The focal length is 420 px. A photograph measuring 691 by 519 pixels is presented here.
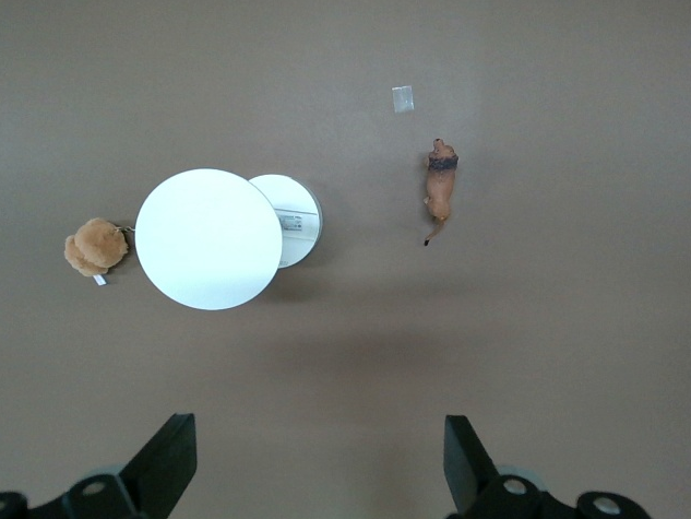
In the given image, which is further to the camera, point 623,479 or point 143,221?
point 623,479

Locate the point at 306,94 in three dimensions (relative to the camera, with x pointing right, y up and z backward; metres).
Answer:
(-0.049, 0.206, -0.531)

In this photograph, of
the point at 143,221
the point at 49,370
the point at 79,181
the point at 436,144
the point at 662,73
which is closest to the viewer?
the point at 143,221

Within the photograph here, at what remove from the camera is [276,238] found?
0.35m

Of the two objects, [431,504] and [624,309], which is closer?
[624,309]

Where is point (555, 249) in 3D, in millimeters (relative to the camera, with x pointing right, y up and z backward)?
(273, 13, -548)

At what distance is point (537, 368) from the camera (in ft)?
1.89

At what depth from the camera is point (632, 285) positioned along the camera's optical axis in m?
0.55

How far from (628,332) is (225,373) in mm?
555

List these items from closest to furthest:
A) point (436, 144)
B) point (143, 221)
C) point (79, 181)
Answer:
point (143, 221) → point (436, 144) → point (79, 181)

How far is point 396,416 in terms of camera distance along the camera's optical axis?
1.956 feet

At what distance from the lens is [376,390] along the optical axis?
1.940ft

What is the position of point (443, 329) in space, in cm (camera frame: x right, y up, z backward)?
(13.3, -9.5, -57.2)

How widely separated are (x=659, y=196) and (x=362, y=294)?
39.8 cm

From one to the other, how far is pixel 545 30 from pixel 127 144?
54.1cm

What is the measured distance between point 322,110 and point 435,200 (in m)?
0.18

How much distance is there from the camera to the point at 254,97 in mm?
534

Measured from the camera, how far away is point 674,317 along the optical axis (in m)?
0.55

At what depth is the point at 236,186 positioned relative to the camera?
33.9 cm

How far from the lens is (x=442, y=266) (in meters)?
0.56

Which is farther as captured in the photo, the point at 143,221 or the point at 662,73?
the point at 662,73

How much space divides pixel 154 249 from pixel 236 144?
0.812ft

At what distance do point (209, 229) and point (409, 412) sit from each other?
0.40 metres
